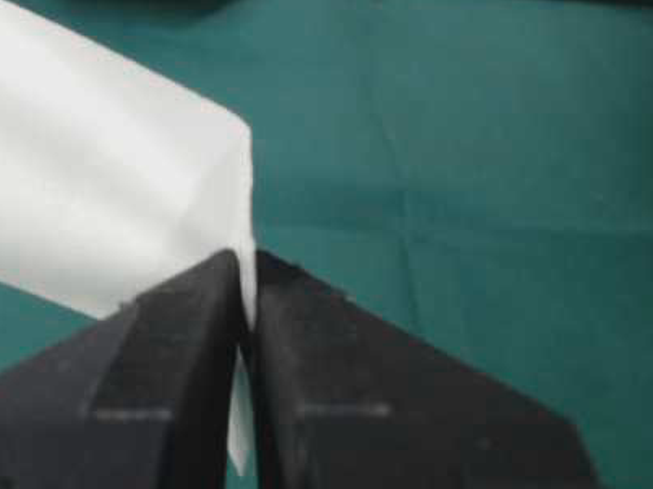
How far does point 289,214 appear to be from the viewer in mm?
417

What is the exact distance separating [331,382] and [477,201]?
1.156 feet

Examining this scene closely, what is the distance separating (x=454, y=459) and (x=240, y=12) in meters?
0.462

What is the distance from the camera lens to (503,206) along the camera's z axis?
0.447 meters

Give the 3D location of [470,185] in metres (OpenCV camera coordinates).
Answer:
(0.061, -0.025, 0.454)

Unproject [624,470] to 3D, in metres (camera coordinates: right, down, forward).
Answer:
(0.098, 0.075, 0.356)

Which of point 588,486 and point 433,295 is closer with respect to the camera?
point 588,486

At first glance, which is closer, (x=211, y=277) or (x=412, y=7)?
(x=211, y=277)

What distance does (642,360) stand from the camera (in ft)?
1.300

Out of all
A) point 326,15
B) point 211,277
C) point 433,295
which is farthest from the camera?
point 326,15

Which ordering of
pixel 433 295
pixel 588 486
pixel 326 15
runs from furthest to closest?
pixel 326 15 > pixel 433 295 > pixel 588 486

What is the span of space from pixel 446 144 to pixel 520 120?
4.7 centimetres

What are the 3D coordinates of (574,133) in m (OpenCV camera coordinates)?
(0.114, -0.051, 0.498)

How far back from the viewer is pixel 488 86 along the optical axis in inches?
20.26

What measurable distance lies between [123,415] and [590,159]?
0.419 m

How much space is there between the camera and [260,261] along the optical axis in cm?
15.0

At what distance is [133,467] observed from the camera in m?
0.083

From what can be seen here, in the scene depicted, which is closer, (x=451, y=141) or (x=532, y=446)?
(x=532, y=446)

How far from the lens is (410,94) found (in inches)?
19.57

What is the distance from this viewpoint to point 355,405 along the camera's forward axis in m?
0.095

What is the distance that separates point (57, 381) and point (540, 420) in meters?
0.045

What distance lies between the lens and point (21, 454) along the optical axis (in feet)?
0.272

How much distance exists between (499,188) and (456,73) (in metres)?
0.086
